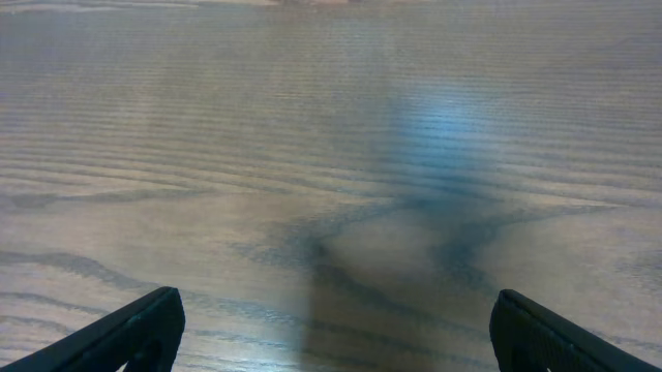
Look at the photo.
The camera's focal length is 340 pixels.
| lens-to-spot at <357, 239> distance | 204 millimeters |
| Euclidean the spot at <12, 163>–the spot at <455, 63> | 343 millimeters |
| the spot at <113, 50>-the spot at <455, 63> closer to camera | The spot at <455, 63> |
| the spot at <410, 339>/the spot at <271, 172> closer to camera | The spot at <410, 339> |
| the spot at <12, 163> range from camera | 254 millimeters |
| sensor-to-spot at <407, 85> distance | 245 millimeters |
